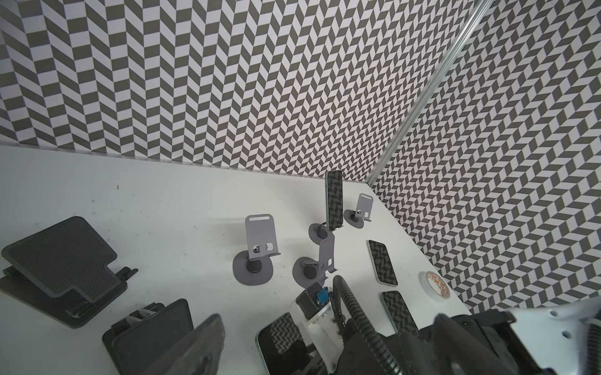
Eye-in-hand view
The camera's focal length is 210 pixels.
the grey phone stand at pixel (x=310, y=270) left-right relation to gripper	Left.
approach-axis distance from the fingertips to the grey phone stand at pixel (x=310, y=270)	13 inches.
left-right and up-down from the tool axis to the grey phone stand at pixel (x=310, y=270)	Left 1 inch, then down 11 inches.
